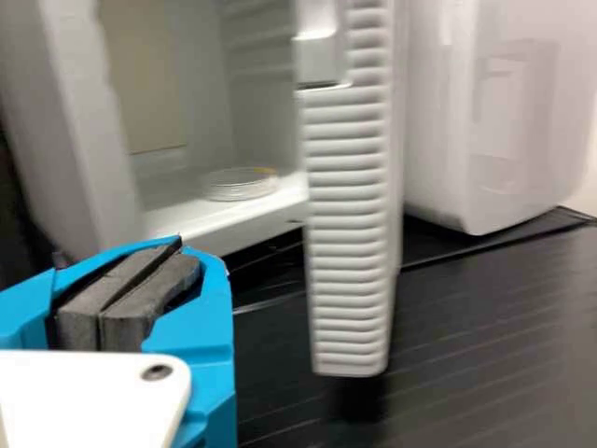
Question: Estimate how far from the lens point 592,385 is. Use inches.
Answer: 9.0 in

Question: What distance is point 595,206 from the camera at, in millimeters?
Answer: 433 mm

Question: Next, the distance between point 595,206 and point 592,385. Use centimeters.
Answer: 27.3 cm

